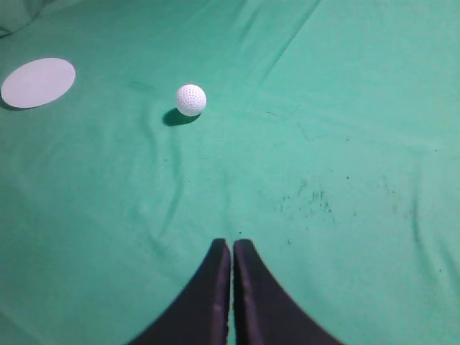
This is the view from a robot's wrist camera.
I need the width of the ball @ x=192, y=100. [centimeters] 3.8 centimetres
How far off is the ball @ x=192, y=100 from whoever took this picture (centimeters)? 43.7 centimetres
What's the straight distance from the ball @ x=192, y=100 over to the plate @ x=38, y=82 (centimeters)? 30.7 centimetres
